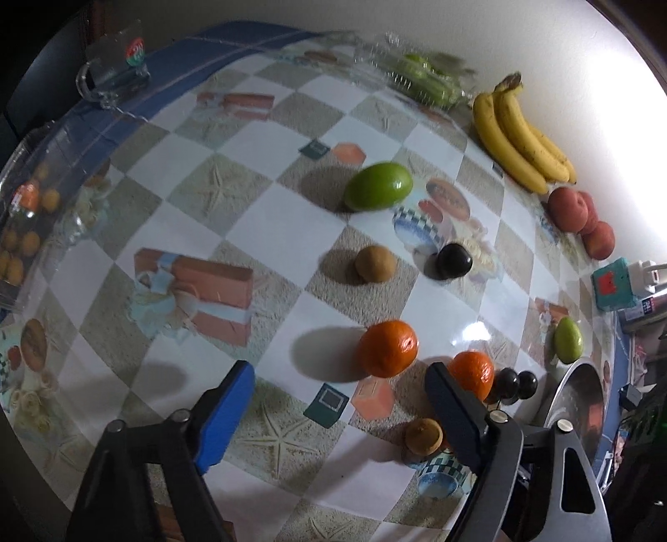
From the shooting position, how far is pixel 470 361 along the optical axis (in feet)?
0.493

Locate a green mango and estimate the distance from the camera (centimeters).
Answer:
[379, 185], 16.9 centimeters

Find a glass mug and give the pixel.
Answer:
[112,70]

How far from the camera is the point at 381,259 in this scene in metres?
0.162

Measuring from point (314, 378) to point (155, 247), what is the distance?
14.6 centimetres

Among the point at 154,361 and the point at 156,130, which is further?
the point at 156,130

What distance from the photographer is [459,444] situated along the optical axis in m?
0.076

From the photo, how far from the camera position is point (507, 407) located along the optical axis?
0.601ft

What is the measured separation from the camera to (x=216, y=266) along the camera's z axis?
0.515ft

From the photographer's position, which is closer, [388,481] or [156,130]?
[388,481]

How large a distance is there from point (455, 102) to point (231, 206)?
32.1cm

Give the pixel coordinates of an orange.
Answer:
[388,348]

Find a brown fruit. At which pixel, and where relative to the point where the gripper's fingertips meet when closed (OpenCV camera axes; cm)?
(375,263), offset (2.4, -5.4, 3.1)

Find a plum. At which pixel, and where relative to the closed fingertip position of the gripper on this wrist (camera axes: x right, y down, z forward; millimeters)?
[454, 260], offset (90, -60, 53)

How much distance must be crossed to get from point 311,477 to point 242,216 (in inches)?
7.33

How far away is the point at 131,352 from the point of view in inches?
4.98

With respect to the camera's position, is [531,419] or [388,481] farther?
[531,419]

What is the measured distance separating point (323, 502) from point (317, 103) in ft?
1.174

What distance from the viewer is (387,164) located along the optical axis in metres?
0.173

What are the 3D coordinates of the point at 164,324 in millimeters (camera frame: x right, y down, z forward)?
(-112, 20, 138)

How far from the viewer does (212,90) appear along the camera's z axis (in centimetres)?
19.9

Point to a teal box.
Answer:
(615, 290)

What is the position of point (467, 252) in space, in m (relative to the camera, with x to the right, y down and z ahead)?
(0.103, -0.033, 0.184)
